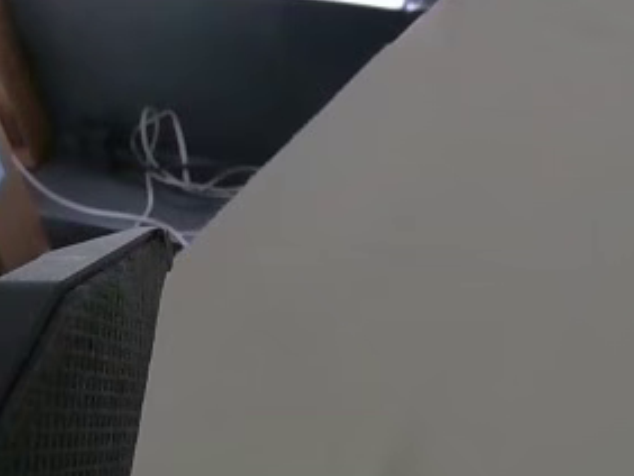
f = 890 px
What's the z-distance of the spot at pixel 414,270 from the camera in cm? Roughly is fine.
23
what depth is the spot at pixel 574,5 at
Give it in cm. Roughly is fine.
34
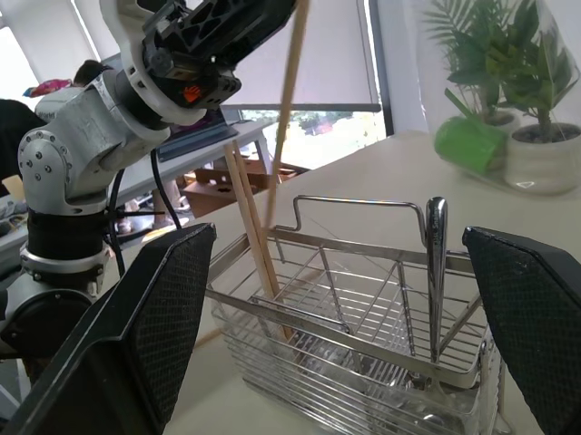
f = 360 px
What's the z-distance of the spot at pixel 118,138 from the camera in cm? Roughly is fine.
23
what depth is the spot at pixel 487,141 at
Give it in cm. Roughly is fine.
53
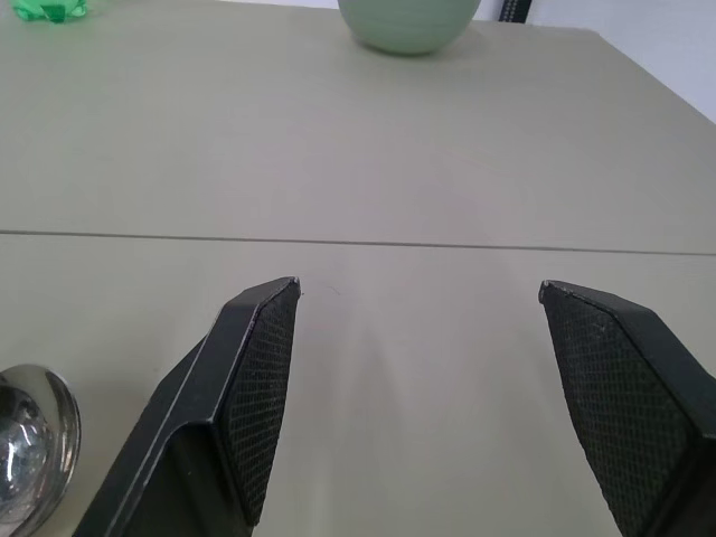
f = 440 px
What's the z-distance of the spot at pixel 361,338 from the camera in cm? Roughly is fine.
17
what depth is the spot at pixel 284,340 at
Give it in cm. Roughly is fine.
9
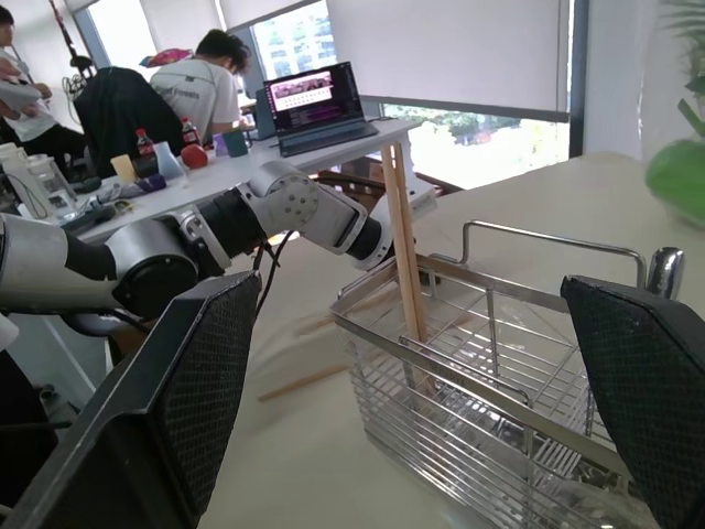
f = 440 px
What's the z-distance of the spot at pixel 669,40 from the camera in cm? Roughly is fine.
48
what depth is the spot at pixel 437,274 at
Give it in cm. Roughly is fine.
30
